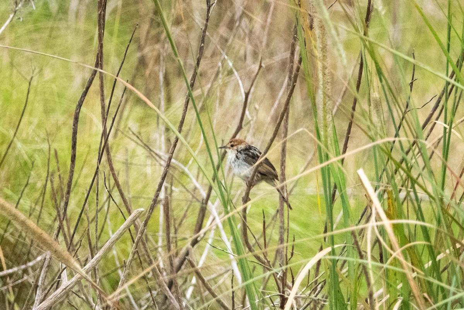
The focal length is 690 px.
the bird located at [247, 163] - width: 1.7 inches
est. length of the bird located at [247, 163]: 4.7 inches
